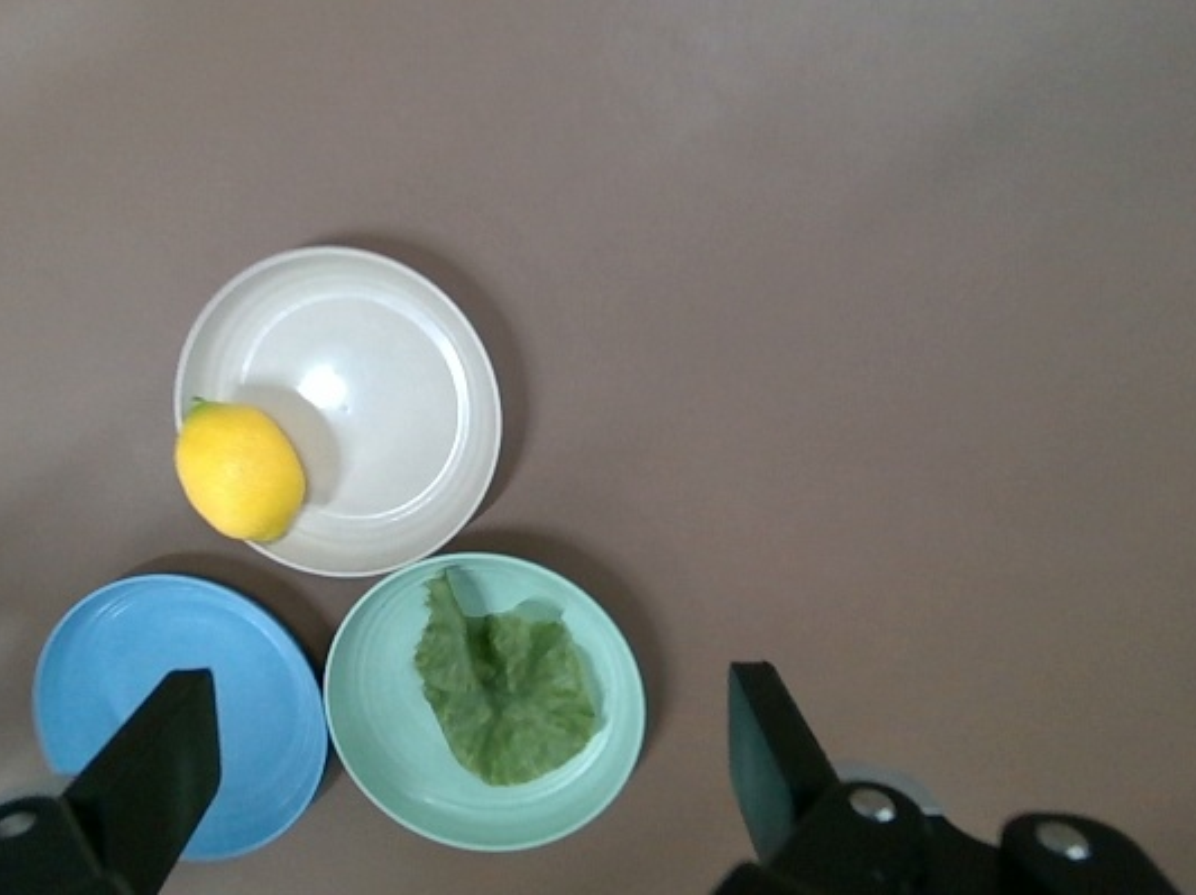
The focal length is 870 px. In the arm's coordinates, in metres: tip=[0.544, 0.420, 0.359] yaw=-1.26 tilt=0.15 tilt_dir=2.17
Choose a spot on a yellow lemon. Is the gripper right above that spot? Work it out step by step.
Yellow lemon: pixel (238, 467)
Where the gripper would land: (595, 367)
Gap right in the image ≈ -0.196 m
Gap up in the image ≈ -0.049 m
Image right, in the arm's axes = (cos(yaw), sin(yaw)) = (cos(-1.26), sin(-1.26)) = (0.306, -0.952)
Image up, in the arm's axes = (-sin(yaw), cos(yaw)) = (0.952, 0.306)
Move = gap right × image right + gap up × image up = -0.196 × (0.306, -0.952) + (-0.049) × (0.952, 0.306) = (-0.107, 0.172) m
New position = tip + move = (0.544, 0.420) + (-0.107, 0.172) = (0.437, 0.592) m
Distance to move = √((-0.107)² + 0.172²) = 0.203 m
Lined up (within 0.02 m)? 0.203 ≥ 0.02, so no
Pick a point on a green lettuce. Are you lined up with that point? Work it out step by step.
Green lettuce: pixel (501, 676)
Where the gripper would land: (595, 367)
Gap right in the image ≈ -0.057 m
Gap up in the image ≈ -0.192 m
Image right, in the arm's axes = (cos(yaw), sin(yaw)) = (cos(-1.26), sin(-1.26)) = (0.306, -0.952)
Image up, in the arm's axes = (-sin(yaw), cos(yaw)) = (0.952, 0.306)
Move = gap right × image right + gap up × image up = -0.057 × (0.306, -0.952) + (-0.192) × (0.952, 0.306) = (-0.200, -0.004) m
New position = tip + move = (0.544, 0.420) + (-0.200, -0.004) = (0.344, 0.416) m
Distance to move = √((-0.200)² + (-0.004)²) = 0.200 m
Lined up (within 0.02 m)? 0.200 ≥ 0.02, so no
